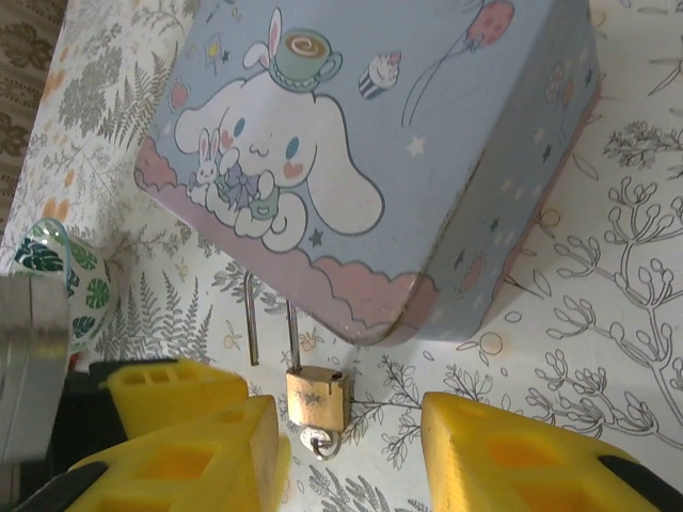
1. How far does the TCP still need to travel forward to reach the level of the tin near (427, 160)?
4.6cm or so.
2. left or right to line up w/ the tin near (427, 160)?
Right, that's it.
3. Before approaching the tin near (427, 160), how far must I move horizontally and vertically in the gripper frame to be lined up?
You'd move 2.2cm to the right and 4.7cm up.
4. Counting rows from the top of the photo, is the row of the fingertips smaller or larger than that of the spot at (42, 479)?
The row number is smaller for the fingertips.
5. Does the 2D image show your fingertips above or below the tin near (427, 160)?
In the 2D image, the fingertips are below the tin near (427, 160).
